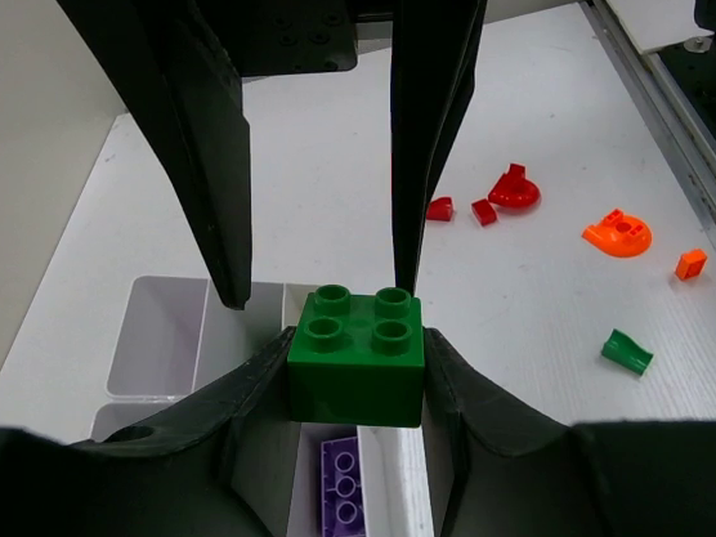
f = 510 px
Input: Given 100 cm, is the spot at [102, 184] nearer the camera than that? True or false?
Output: True.
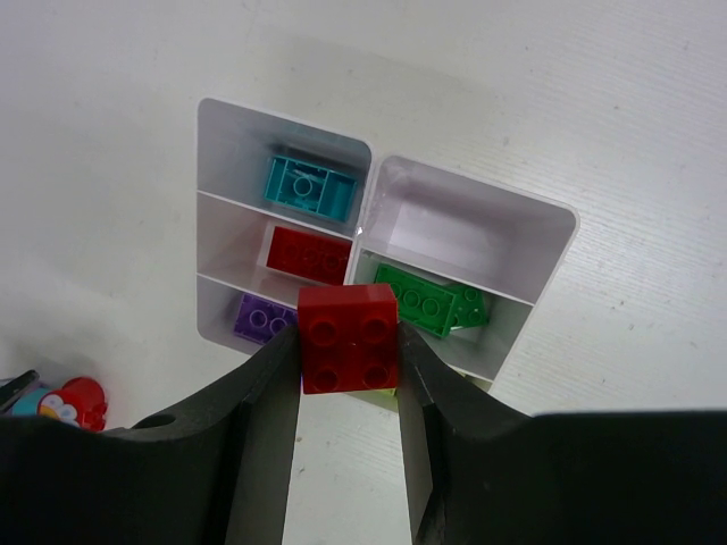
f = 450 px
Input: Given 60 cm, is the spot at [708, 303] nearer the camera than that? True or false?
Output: True.
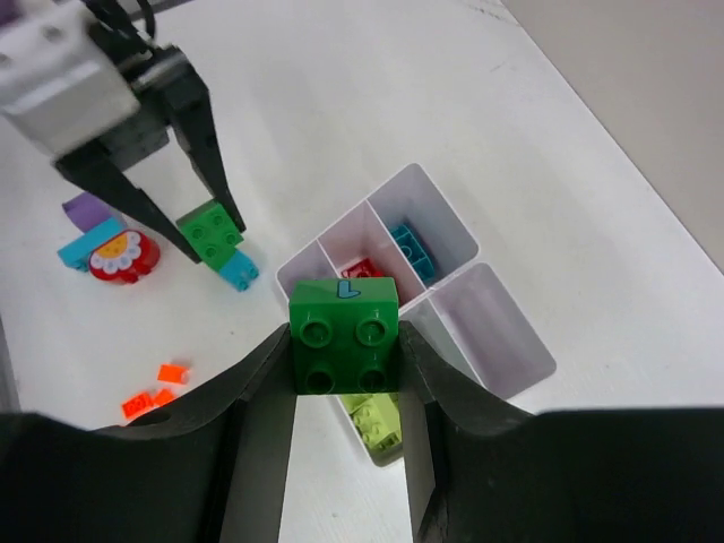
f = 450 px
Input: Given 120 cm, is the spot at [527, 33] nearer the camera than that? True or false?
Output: True.
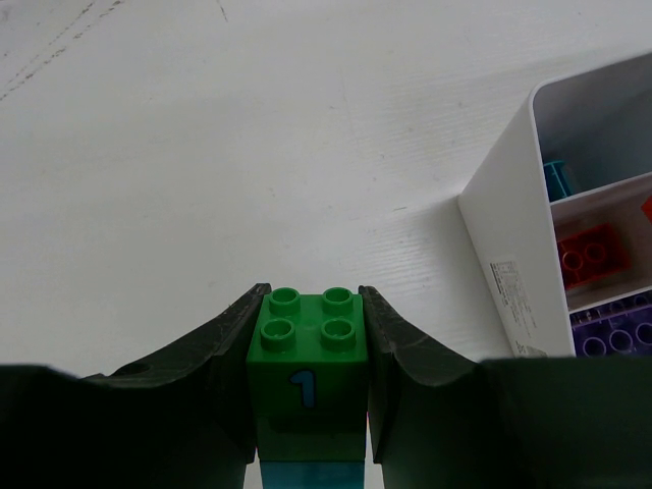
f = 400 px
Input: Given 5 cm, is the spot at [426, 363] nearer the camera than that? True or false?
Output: False.
